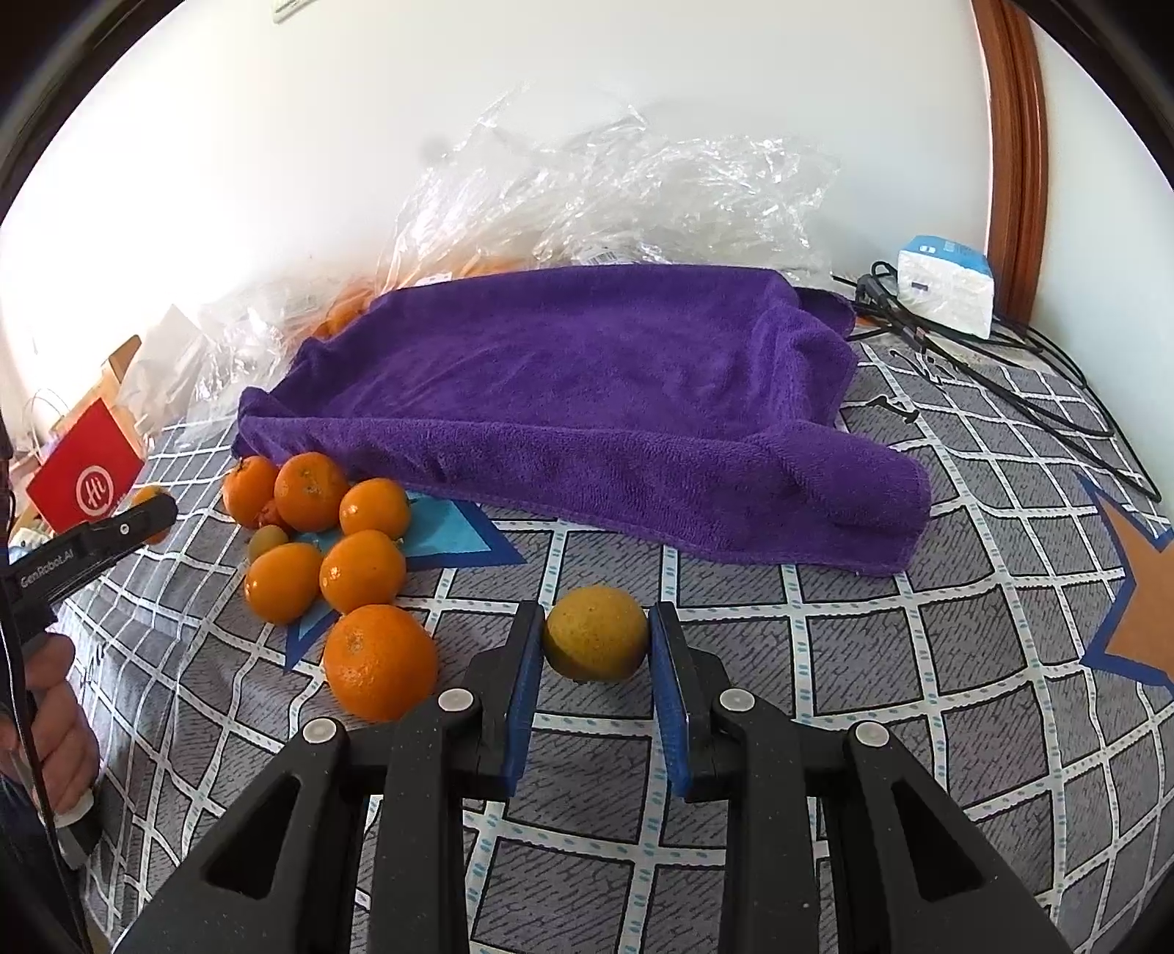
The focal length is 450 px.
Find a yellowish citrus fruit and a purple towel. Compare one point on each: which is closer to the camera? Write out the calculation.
Yellowish citrus fruit: at (596, 633), depth: about 10.3 cm
Purple towel: at (588, 397), depth: about 23.4 cm
Comparison: 10.3 < 23.4
Closer: yellowish citrus fruit
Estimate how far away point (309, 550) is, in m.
0.168
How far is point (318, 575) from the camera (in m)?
0.165
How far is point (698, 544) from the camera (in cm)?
15.7
